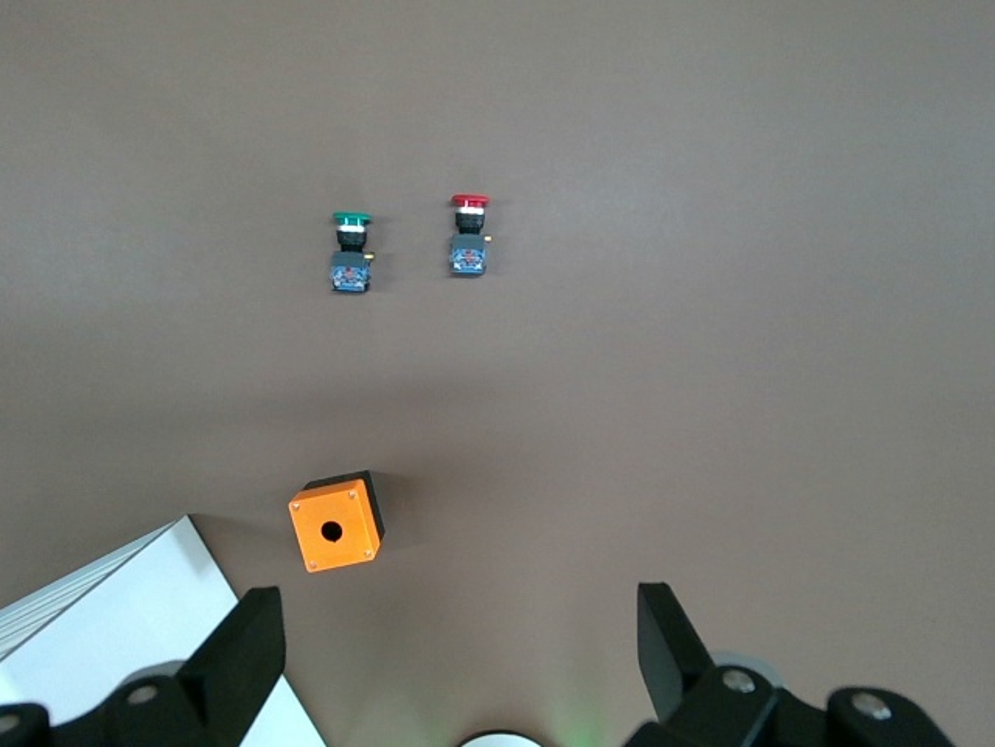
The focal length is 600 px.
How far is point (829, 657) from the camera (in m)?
0.707
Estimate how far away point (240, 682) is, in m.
0.125
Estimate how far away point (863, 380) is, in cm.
65.2
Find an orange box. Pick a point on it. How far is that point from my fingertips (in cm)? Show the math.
Where the fingertips would meet: pixel (461, 595), depth ≈ 16.4 cm
Orange box: pixel (336, 520), depth ≈ 61.1 cm
Ahead = object depth - fingertip depth = 61.1 - 16.4 = 44.7 cm
Right of the fingertips ≈ -15.7 cm
Down from the fingertips ≈ 8.7 cm
Distance = √(ahead² + right² + down²) = √(44.7² + (-15.7)² + 8.7²) = 48.2 cm
